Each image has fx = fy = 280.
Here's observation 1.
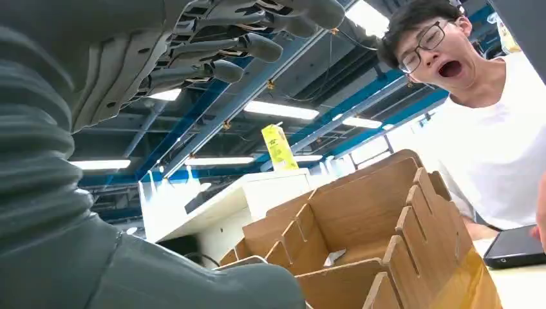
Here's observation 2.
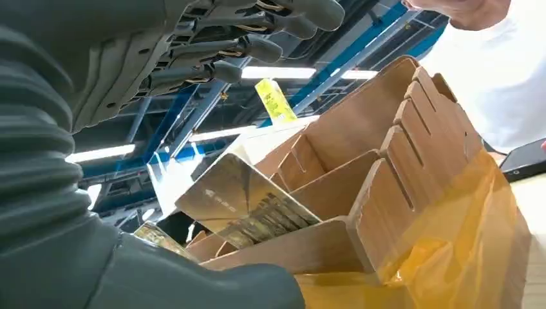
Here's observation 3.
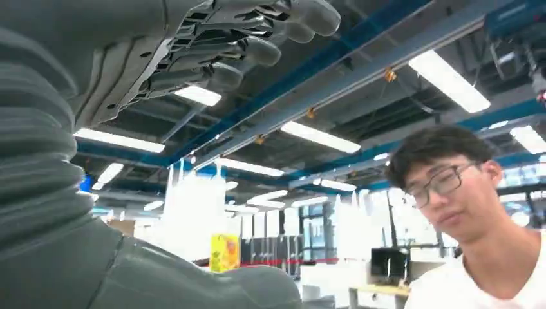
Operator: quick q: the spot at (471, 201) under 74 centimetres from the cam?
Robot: yes
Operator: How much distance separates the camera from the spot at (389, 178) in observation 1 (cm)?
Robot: 24.7 centimetres
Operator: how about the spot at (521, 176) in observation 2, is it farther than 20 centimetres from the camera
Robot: yes
